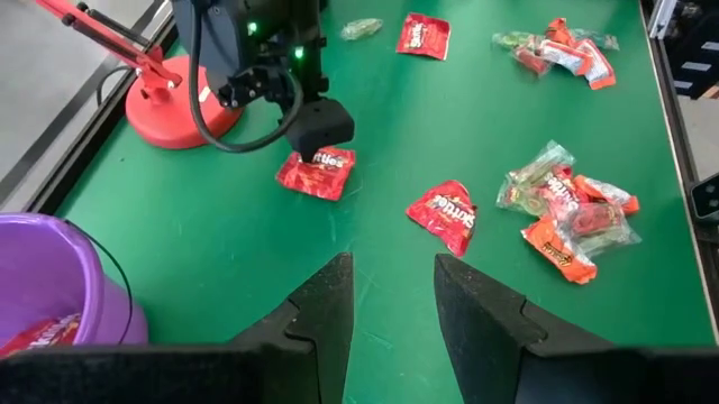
> Suppose the robot is aiming for the red pack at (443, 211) but is positioned above the red packet at (316, 178) by mistake. To fix this, should it move left or right?
Right.
> Which way should the gripper move sideways to back away from the red packet at (316, 178), right or left, from the camera's view?
Right.
> If you guide a person facing the camera toward the orange-red packet at (553, 242) by clock directions, with 12 straight ahead, is it closer to 9 o'clock or 3 o'clock?
9 o'clock.
> After mirroring the image left-to-right, would the orange-red packet at (553, 242) sit to the left or right of the red pack?
Left.
